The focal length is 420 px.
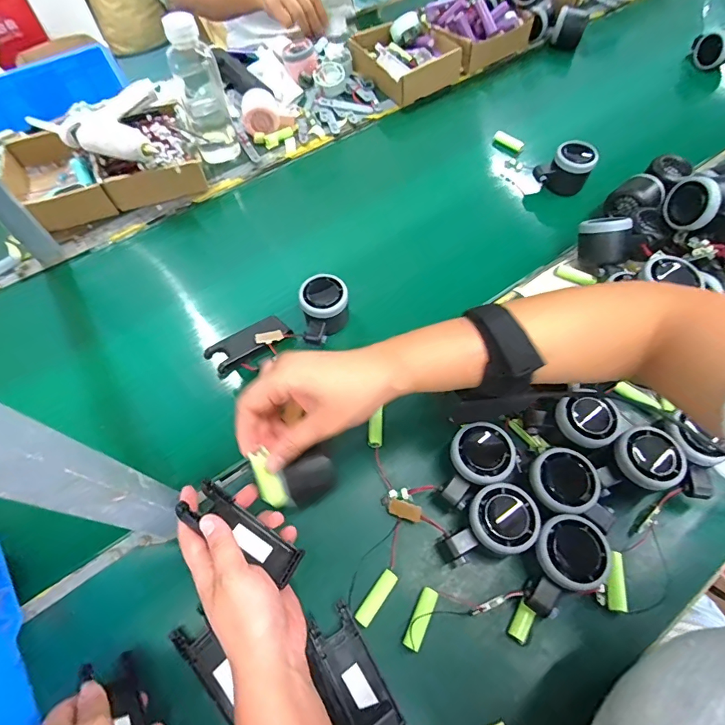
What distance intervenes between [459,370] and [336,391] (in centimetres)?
8.9

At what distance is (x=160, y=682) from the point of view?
357 mm

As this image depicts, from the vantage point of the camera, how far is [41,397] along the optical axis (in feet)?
1.76

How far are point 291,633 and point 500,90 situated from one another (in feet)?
3.41

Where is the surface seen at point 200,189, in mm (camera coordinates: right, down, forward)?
(-252, -271, 663)

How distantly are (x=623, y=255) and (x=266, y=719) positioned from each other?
0.59 m

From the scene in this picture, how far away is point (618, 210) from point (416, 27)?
1.833ft

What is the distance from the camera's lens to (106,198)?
2.073ft

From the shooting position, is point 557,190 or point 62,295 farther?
point 557,190

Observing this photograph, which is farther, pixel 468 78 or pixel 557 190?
pixel 468 78

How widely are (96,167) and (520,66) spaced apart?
837 millimetres

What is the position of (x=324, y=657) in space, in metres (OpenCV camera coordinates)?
(-0.032, 0.249, 0.359)

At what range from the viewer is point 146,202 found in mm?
651

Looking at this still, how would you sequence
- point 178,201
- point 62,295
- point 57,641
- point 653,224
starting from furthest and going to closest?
point 178,201 → point 62,295 → point 653,224 → point 57,641

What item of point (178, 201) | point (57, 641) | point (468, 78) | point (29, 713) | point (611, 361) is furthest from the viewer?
point (468, 78)

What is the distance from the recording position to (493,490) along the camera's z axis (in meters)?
0.38

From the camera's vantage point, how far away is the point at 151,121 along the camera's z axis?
63.2cm

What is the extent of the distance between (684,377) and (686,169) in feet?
1.57

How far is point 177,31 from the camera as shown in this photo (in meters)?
0.57

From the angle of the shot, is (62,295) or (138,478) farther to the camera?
(62,295)

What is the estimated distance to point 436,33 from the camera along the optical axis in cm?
81.6

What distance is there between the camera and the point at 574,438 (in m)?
0.41

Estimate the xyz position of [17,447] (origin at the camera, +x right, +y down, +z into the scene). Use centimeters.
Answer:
(-16.8, 4.2, 20.7)
